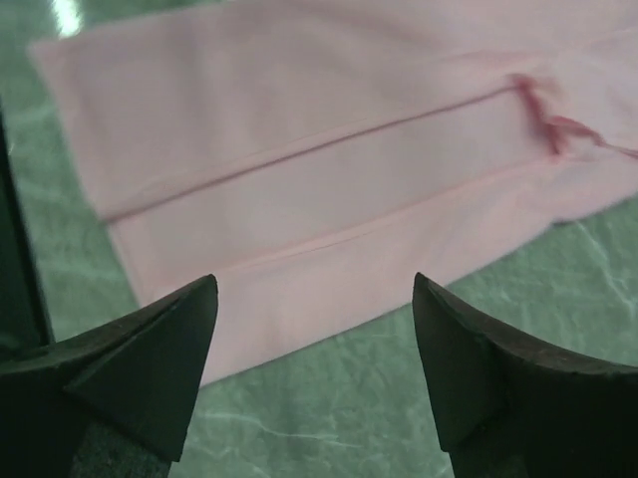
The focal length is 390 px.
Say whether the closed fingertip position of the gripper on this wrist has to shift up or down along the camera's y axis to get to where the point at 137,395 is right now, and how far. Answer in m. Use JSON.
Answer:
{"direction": "down", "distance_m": 0.017}

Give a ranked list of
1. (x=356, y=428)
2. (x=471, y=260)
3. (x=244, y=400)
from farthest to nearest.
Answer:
(x=471, y=260)
(x=356, y=428)
(x=244, y=400)

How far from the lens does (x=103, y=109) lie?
26.5 centimetres

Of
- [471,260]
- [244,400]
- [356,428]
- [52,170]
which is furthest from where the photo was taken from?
[471,260]

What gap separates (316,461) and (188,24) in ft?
1.126

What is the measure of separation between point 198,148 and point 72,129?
0.268 feet

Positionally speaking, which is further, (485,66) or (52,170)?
(485,66)

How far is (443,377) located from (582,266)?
341 mm

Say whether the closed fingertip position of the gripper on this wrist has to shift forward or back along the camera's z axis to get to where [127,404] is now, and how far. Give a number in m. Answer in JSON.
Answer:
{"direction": "back", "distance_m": 0.066}

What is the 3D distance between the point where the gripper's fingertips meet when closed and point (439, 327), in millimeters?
54

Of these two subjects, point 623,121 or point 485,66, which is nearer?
point 485,66

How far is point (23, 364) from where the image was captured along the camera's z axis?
2.67 inches

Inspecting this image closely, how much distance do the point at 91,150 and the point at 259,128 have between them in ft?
0.379

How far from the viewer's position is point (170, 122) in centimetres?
27.6

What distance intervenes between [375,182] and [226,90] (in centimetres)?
13.3

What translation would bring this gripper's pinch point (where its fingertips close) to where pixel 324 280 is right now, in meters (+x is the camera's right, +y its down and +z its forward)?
(0.003, 0.015, 0.158)

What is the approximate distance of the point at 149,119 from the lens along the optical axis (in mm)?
272

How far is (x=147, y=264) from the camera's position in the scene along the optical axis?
273 millimetres

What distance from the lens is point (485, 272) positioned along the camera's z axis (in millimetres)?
345

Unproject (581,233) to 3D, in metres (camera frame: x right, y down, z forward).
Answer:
(0.244, -0.003, 0.373)

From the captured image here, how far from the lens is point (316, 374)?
306mm

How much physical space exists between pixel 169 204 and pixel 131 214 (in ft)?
0.087

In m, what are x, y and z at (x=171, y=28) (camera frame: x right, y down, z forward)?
(-0.110, -0.148, 0.275)

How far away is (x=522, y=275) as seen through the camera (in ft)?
1.167

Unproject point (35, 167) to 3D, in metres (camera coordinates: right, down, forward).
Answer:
(-0.191, -0.046, 0.255)

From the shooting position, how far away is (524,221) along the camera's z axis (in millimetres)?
355

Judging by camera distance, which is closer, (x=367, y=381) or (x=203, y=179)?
(x=203, y=179)
